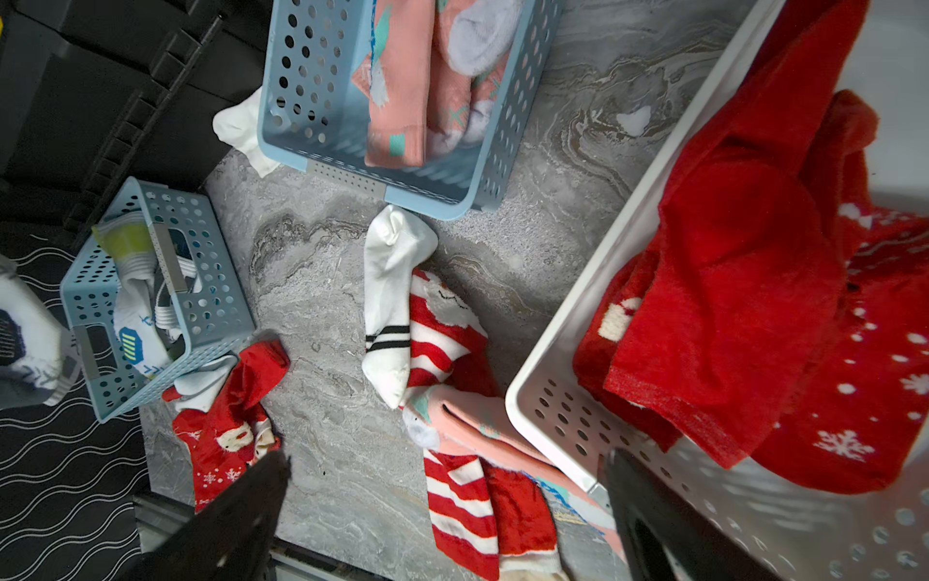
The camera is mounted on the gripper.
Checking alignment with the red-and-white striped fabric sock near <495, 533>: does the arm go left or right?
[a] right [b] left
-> a
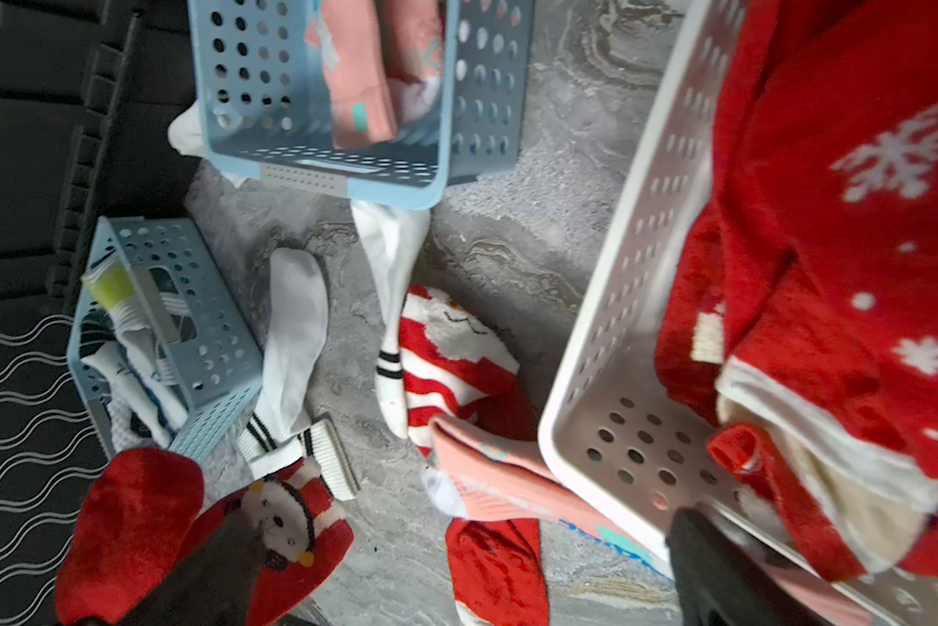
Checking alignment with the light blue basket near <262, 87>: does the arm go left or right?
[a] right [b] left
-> b
